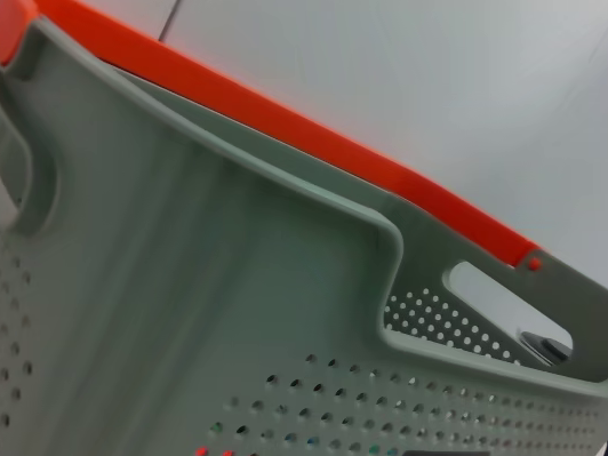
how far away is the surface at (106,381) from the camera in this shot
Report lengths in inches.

8.0 in.

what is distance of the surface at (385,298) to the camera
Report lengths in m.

0.219 m.

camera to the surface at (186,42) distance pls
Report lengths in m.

0.417 m.

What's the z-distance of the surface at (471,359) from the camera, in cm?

26.1 cm.

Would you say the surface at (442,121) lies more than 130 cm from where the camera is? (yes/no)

No.

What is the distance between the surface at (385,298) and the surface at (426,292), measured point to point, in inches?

12.8 in.

